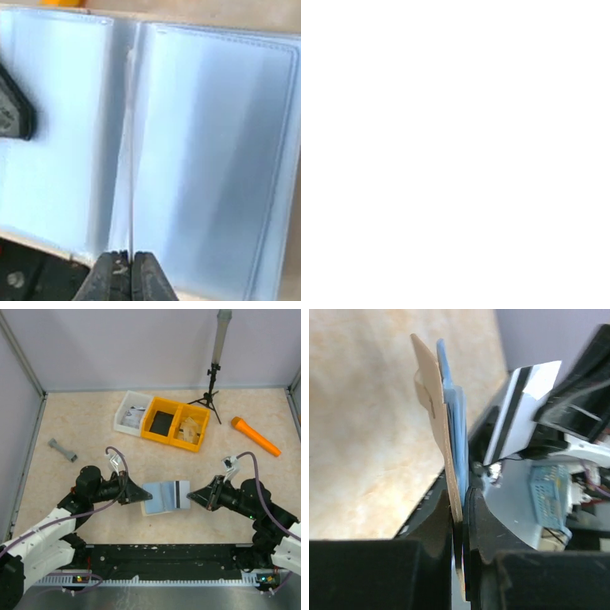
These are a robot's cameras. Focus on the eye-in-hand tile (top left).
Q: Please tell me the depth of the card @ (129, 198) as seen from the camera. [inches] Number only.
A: 8.8
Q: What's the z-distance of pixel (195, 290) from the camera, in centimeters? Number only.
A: 21.0
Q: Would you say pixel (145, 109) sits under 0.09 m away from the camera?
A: No.
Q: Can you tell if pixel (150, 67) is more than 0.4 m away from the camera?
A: No.
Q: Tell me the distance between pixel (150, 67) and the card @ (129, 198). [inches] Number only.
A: 2.0
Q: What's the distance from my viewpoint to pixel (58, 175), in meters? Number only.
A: 0.239
